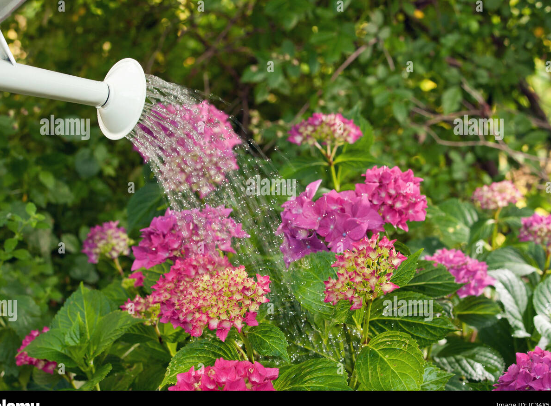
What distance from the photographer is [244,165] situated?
123 centimetres

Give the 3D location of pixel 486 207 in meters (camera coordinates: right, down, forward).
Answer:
(0.57, 0.01, 1.49)

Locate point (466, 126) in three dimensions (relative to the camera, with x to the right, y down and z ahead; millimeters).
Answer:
(847, -337, 2441)

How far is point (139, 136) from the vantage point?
1.00 m

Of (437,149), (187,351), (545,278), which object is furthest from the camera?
(437,149)

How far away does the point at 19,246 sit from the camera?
191cm

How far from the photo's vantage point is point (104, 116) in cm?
79

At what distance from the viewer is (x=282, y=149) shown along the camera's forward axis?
86.0 inches

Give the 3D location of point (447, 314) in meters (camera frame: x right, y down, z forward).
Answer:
(0.32, 0.21, 1.02)

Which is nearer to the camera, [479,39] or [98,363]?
[98,363]

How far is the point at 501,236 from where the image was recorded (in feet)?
8.63

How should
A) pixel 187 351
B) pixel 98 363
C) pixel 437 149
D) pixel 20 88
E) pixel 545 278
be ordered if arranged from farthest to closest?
1. pixel 437 149
2. pixel 545 278
3. pixel 98 363
4. pixel 187 351
5. pixel 20 88

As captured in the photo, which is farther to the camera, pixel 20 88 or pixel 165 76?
pixel 165 76

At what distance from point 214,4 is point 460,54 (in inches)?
47.4

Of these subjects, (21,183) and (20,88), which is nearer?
(20,88)

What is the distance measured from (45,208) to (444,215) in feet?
4.72

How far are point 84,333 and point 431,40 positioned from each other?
2029mm

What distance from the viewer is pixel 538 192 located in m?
2.51

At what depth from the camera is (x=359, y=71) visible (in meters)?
2.36

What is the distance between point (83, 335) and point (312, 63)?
4.89ft

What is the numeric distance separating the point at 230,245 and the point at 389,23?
1730 millimetres

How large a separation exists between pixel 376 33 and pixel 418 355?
1.72m

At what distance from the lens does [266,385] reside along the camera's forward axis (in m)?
0.69
